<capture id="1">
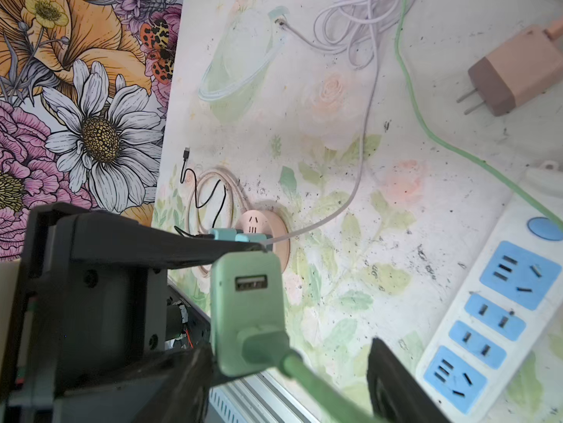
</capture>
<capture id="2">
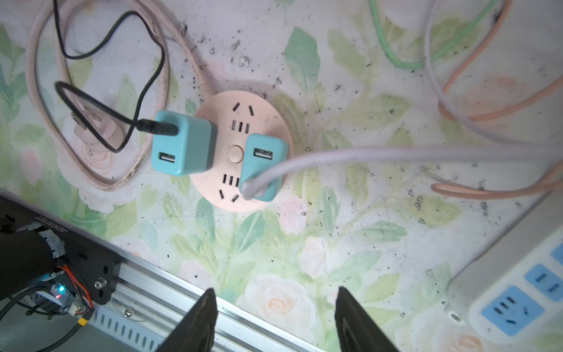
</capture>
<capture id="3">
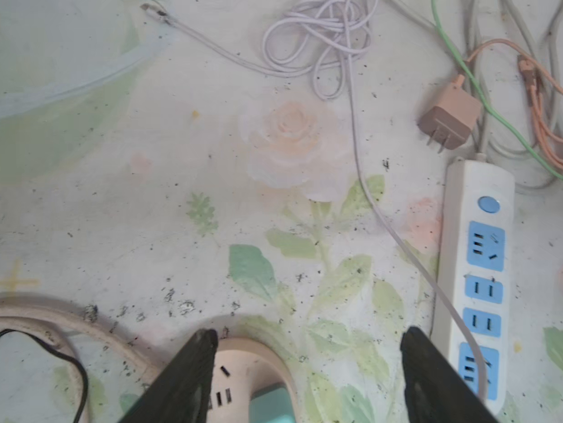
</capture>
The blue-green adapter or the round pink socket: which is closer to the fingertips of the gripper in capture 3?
the blue-green adapter
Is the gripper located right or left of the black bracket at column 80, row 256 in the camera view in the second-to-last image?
right
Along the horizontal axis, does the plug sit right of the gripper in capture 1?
yep
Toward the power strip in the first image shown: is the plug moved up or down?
down
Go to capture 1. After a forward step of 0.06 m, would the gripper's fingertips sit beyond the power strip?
nope
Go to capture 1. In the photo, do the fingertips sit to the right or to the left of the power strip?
left
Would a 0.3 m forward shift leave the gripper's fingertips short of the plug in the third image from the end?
nope
